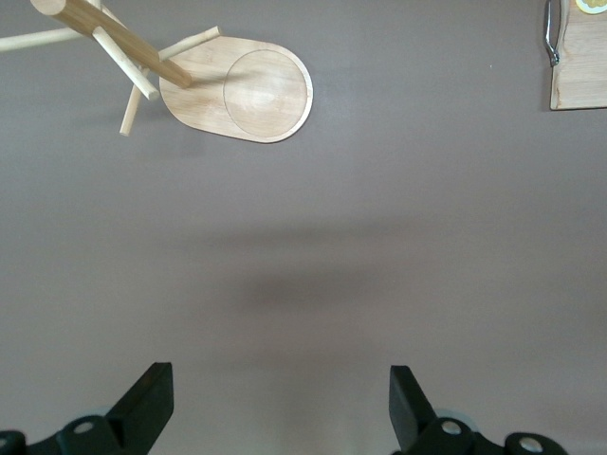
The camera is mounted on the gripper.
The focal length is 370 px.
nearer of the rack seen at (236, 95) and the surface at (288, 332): the rack seen at (236, 95)
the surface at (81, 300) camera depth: 59.4 centimetres
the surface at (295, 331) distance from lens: 61.1 centimetres
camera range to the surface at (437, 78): 52.5 centimetres
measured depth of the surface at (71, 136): 53.7 centimetres
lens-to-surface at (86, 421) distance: 10.6 centimetres
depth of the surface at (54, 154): 54.2 centimetres
